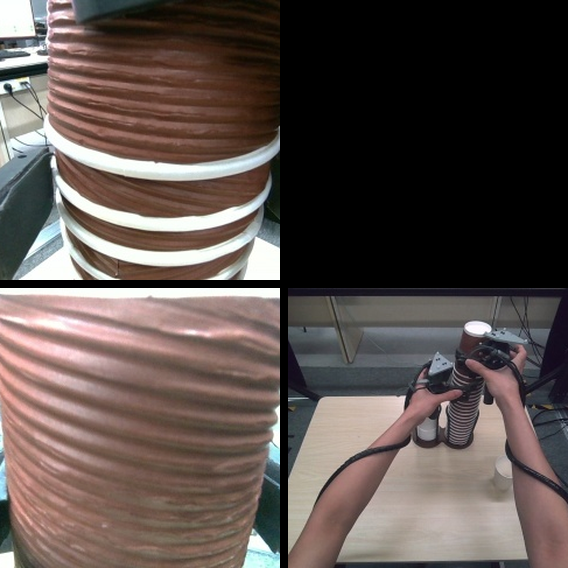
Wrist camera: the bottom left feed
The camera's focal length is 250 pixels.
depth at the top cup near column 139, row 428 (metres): 0.050
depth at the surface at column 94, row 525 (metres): 0.056
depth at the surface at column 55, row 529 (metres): 0.058
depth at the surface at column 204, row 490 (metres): 0.059
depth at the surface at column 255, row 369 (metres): 0.054
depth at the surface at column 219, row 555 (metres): 0.067
